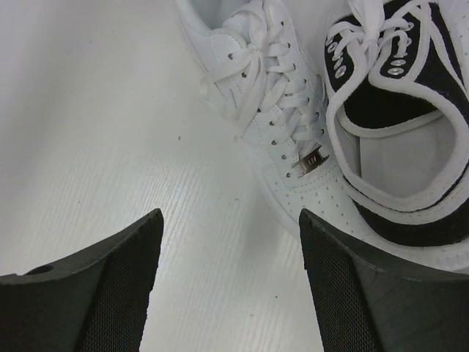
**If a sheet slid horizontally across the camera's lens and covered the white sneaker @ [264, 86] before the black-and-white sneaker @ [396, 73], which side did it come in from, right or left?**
left

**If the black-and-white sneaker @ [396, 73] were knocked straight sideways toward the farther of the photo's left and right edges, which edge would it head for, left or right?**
left

